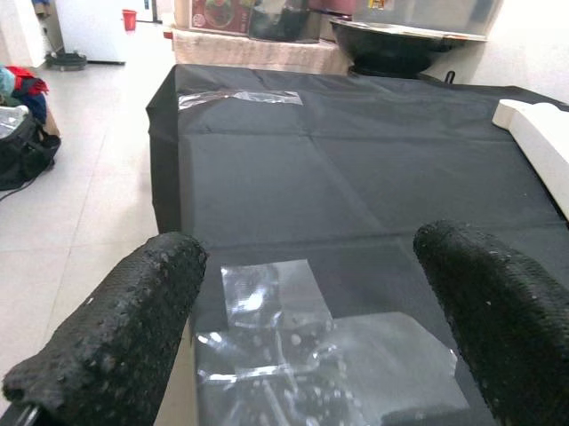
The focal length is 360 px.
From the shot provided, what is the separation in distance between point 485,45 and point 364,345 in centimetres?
109.3

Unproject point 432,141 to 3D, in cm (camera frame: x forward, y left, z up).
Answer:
(45.9, -18.5, 9.1)

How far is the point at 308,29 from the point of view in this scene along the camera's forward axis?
1.245 meters

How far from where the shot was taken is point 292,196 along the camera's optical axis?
302 mm

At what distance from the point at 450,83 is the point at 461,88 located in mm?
34

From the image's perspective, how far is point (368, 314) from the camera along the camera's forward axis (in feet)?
0.659

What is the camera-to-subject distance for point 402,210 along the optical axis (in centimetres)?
30.3

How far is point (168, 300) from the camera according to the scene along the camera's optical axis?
77 mm

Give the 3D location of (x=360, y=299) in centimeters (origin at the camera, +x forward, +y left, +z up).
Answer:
(21.1, -4.3, -5.1)

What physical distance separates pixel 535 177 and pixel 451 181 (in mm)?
123

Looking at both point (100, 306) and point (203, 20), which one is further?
point (203, 20)

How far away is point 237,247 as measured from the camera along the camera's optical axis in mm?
240

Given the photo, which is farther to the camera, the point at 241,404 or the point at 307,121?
the point at 307,121

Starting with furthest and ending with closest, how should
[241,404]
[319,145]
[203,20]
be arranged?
[203,20] > [319,145] > [241,404]

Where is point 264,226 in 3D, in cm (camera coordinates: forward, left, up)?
(26.2, 1.7, -1.0)

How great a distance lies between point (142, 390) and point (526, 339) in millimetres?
68

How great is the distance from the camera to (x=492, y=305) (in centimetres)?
7.1

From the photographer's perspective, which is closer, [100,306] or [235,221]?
[100,306]

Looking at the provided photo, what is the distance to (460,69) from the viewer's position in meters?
1.078

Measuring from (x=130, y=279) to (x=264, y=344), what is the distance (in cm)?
12.1

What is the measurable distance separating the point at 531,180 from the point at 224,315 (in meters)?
0.379

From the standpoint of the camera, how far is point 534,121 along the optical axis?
0.480 metres

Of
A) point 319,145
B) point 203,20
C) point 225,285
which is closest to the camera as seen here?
point 225,285
